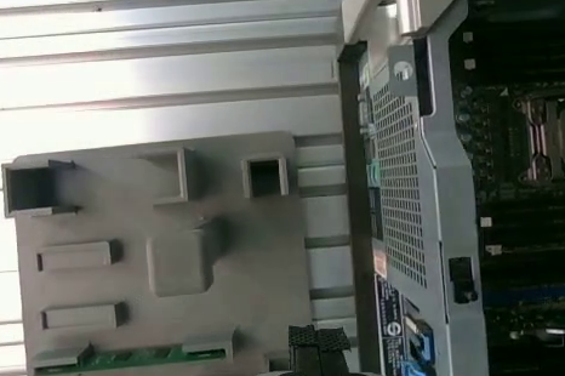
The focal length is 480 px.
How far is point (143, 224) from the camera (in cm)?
36.2
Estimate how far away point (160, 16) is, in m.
0.378
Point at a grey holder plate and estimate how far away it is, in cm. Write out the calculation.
Location: (254, 268)
Endpoints: (21, 295), (306, 262)
Size in the image = √((306 − 21)² + (295 − 262)²) = 287 px
Physical size ≈ 21.6 cm
Distance from the camera = focal length × physical size ÷ size in the image = 480 × 21.6 ÷ 287 = 36.1 cm
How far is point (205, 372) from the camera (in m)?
0.359
